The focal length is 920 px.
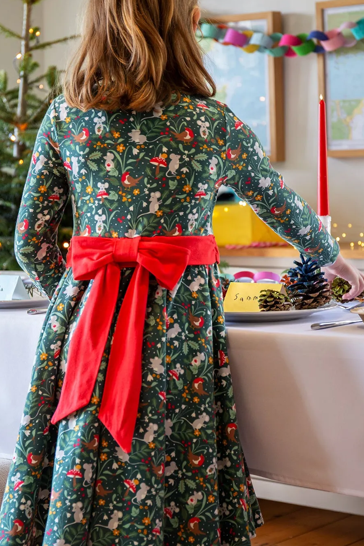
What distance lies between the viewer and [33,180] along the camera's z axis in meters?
1.35

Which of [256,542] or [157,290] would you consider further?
[256,542]

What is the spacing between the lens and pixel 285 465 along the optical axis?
4.37 feet

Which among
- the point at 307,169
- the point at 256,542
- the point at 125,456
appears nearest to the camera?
the point at 125,456

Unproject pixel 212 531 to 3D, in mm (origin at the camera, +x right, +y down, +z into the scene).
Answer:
(41, 352, 1260)

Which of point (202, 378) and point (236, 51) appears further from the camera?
point (236, 51)

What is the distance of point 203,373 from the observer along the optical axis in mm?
1270

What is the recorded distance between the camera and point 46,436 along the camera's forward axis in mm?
1286

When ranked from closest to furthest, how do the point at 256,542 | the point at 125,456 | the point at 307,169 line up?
the point at 125,456
the point at 256,542
the point at 307,169

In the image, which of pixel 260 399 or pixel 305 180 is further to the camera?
pixel 305 180

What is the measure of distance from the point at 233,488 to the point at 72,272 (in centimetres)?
38

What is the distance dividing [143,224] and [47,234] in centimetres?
20

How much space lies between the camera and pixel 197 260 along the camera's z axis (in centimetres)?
129

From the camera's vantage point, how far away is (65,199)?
54.5 inches

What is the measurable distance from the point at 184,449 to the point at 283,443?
16cm

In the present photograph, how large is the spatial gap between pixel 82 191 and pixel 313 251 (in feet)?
1.28

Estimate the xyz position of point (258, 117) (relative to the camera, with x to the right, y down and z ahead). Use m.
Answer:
(0.31, -0.63, 3.75)

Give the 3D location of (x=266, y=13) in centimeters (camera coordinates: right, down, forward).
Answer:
(34, -103, 366)

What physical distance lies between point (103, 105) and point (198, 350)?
1.17 feet

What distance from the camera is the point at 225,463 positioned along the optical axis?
1.31 m

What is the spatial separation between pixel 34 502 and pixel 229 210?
2436mm

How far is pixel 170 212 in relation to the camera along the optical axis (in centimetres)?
127

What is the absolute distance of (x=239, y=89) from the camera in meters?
3.81
